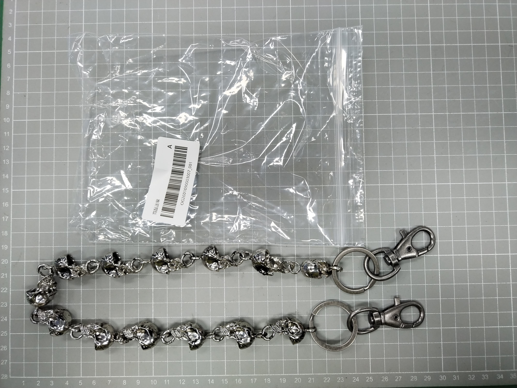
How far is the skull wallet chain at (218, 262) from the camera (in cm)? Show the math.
Endpoints: (38, 282), (431, 249)
Actual size ≈ 26.9 cm
Apparent size = √((431 − 38)² + (282 − 249)²) = 394 px
Focal length ≈ 390 px
Distance from the camera = focal length × actual size / apparent size = 390 × 26.9 / 394 = 26.6 cm
